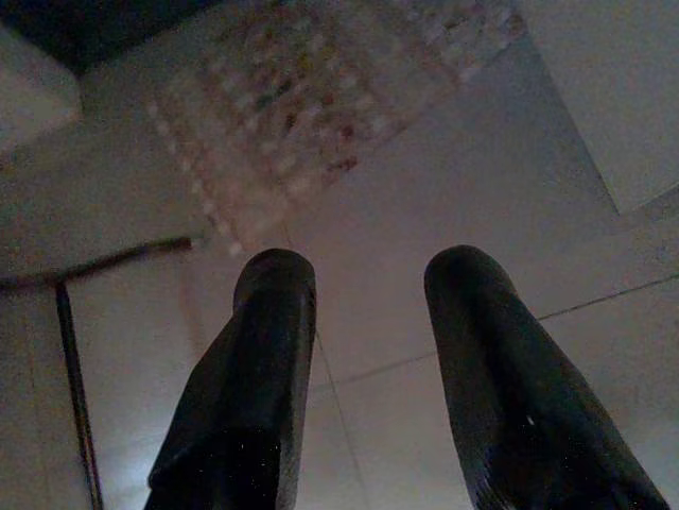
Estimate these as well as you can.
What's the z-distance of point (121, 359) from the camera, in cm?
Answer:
73.0 cm
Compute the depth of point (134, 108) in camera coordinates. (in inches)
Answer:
32.6 in
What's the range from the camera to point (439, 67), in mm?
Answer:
693 mm
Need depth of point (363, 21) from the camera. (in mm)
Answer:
739 mm
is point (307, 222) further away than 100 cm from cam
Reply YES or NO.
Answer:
NO
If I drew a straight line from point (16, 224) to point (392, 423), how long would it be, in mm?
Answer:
816 mm
